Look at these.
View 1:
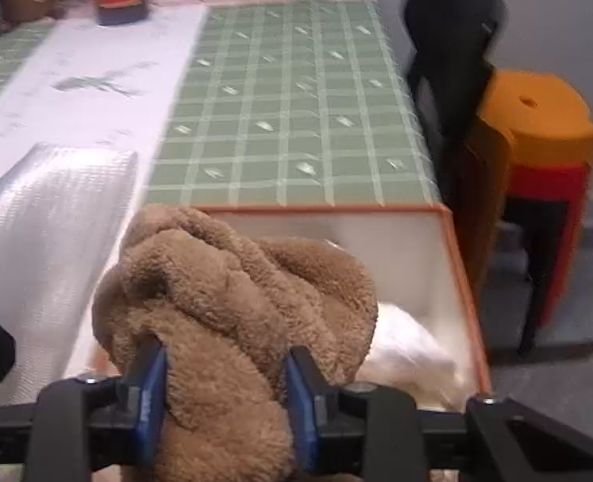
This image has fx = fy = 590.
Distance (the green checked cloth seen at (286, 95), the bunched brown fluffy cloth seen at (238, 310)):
26.0 inches.
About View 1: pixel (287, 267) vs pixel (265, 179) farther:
Pixel (265, 179).
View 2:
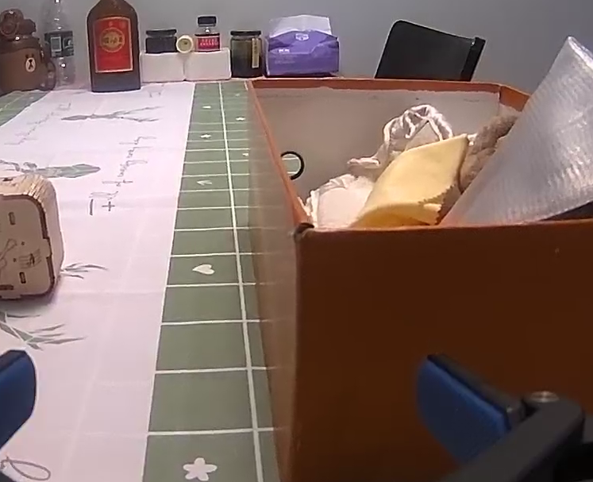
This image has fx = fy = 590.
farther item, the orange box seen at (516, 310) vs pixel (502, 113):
Pixel (502, 113).
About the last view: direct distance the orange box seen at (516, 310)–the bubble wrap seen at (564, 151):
2.3 inches.
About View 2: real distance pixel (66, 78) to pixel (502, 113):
38.8 inches.
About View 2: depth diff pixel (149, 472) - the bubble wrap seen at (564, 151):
1.6 inches.
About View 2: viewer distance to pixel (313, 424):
8.1 inches.
